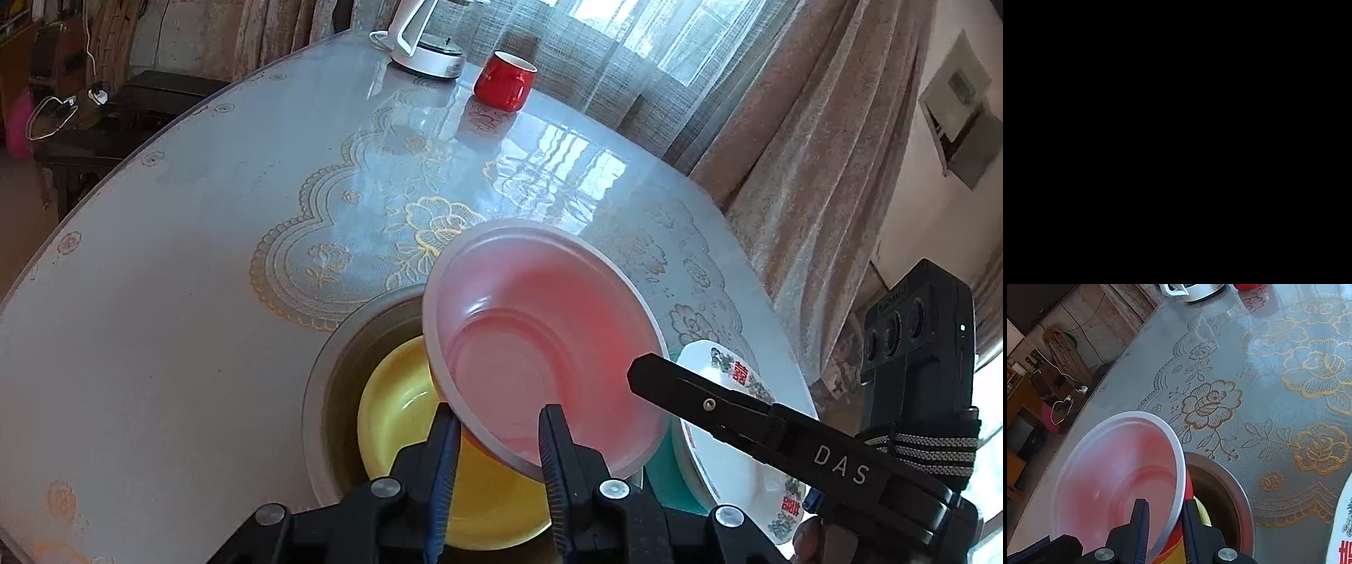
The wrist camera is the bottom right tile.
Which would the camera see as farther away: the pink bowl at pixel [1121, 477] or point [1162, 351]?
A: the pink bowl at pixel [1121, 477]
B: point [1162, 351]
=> B: point [1162, 351]
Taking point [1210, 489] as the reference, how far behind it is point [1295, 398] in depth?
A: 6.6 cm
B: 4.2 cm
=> A: 6.6 cm
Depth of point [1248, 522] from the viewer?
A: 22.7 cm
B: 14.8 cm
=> B: 14.8 cm
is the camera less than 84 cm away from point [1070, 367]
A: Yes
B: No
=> B: No
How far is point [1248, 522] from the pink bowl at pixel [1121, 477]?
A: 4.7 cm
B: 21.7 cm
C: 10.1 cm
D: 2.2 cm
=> C: 10.1 cm
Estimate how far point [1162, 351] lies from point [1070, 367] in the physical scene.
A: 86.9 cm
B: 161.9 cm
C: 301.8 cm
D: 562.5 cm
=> B: 161.9 cm
